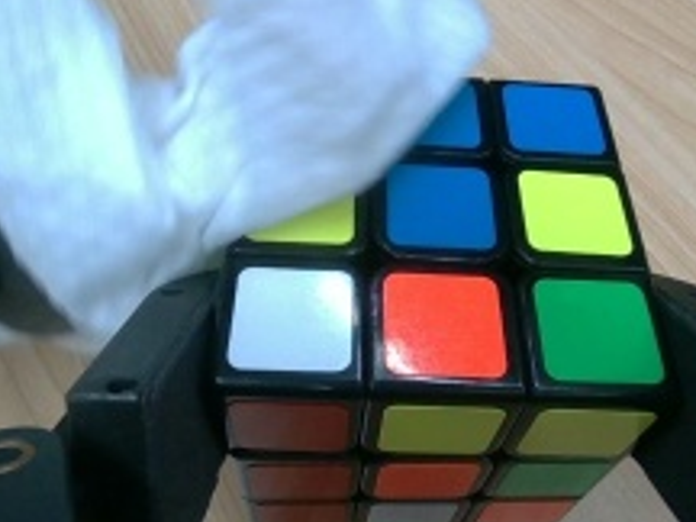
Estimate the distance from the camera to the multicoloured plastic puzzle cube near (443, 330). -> around 0.076 m
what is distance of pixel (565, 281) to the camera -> around 0.081 m
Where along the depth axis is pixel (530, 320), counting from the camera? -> around 0.078 m
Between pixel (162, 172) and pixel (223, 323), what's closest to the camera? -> pixel (223, 323)
